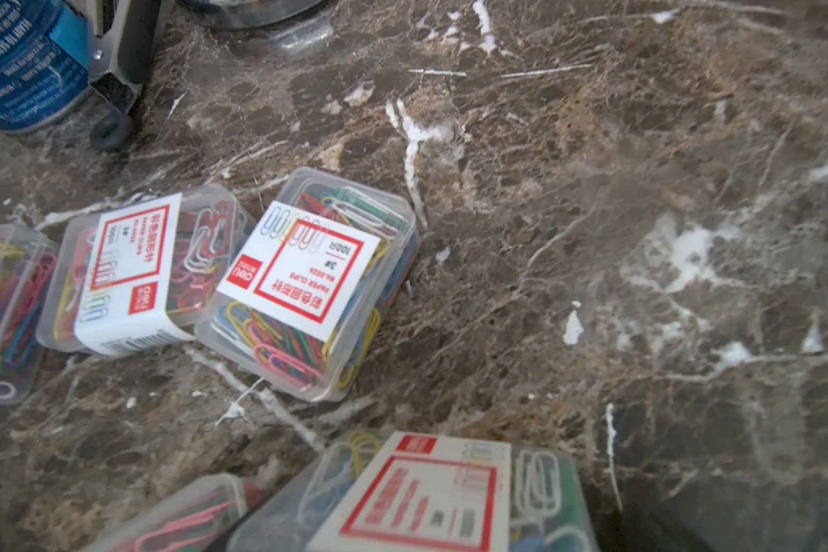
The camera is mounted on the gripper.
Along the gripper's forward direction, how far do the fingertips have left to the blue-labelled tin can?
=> 16.3 centimetres
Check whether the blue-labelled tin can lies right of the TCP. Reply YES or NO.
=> NO
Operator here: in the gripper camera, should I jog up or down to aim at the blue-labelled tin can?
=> up
